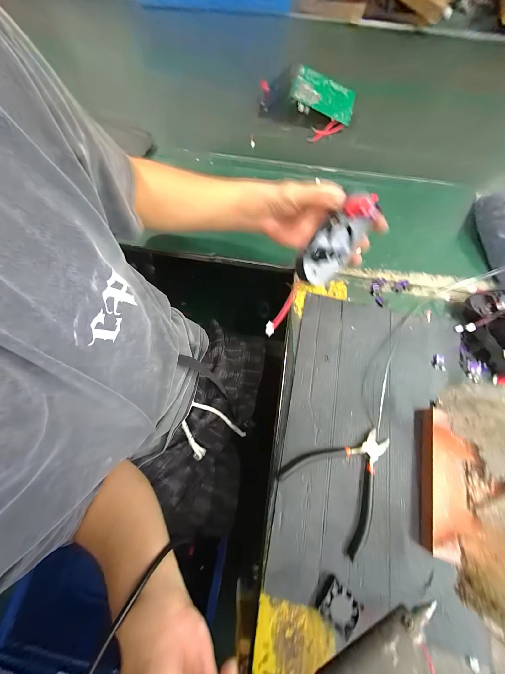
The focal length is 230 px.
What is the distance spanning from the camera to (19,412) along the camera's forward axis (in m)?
0.178

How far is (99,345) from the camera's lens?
0.246 meters

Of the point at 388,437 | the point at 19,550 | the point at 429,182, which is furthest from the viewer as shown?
the point at 429,182

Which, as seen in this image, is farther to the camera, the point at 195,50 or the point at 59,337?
the point at 195,50

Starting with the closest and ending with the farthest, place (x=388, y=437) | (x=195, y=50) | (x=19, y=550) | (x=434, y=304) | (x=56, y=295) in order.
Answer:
1. (x=56, y=295)
2. (x=19, y=550)
3. (x=388, y=437)
4. (x=434, y=304)
5. (x=195, y=50)

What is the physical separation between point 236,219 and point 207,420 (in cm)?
34.0

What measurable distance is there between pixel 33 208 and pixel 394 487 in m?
0.468

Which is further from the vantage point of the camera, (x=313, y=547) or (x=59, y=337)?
(x=313, y=547)

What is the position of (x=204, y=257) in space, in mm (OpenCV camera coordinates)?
(-91, -152, 440)

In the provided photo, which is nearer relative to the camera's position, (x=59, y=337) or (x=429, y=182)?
(x=59, y=337)

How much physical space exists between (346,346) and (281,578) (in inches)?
12.40

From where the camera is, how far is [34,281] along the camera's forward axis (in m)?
0.163

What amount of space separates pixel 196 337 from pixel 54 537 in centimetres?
32.3

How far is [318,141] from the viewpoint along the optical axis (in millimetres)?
583

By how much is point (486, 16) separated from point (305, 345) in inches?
57.74

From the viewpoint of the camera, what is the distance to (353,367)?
36.7 centimetres

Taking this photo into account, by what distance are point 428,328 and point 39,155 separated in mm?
502

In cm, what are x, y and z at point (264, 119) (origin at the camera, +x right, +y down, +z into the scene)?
(3.1, -57.3, 61.0)

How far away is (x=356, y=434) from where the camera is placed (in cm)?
32.8

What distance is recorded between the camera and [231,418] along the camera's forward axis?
0.453m

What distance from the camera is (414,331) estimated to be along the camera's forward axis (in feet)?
1.263

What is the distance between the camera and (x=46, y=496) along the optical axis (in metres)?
0.230

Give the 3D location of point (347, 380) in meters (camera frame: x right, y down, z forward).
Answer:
(0.148, 0.068, 0.360)
